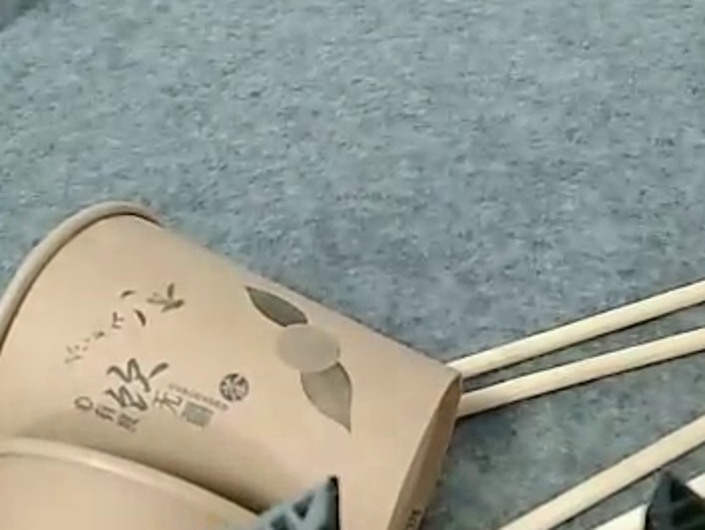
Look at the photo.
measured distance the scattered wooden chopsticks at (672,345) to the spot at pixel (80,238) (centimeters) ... 14.5
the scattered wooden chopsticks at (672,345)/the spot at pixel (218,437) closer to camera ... spot at pixel (218,437)
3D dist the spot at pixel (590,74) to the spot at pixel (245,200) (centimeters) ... 13.1
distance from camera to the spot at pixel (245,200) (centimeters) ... 30.8
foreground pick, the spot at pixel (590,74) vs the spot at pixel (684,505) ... spot at pixel (684,505)
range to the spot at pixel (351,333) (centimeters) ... 18.8
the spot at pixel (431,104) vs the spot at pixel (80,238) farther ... spot at pixel (431,104)
